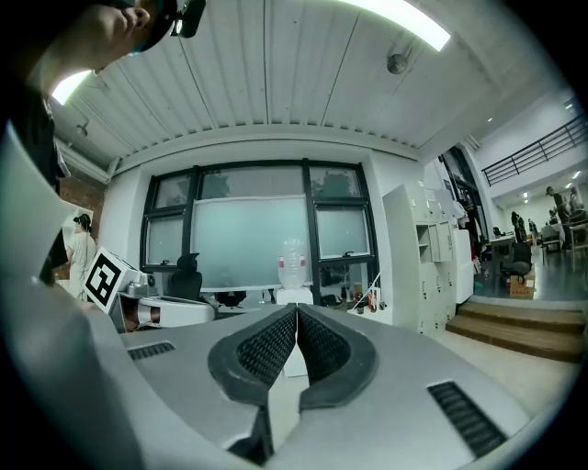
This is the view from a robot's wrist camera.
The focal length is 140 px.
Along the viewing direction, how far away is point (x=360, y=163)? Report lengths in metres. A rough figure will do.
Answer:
Approx. 2.1 metres.
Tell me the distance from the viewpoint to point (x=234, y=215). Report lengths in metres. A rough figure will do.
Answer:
Approx. 1.8 metres.
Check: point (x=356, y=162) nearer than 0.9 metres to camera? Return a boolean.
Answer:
False
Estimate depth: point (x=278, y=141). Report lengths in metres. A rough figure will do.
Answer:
Approx. 1.7 metres.
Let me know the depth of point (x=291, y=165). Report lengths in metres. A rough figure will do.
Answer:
Approx. 2.0 metres.
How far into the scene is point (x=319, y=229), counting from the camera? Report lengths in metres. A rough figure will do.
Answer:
Approx. 1.9 metres.
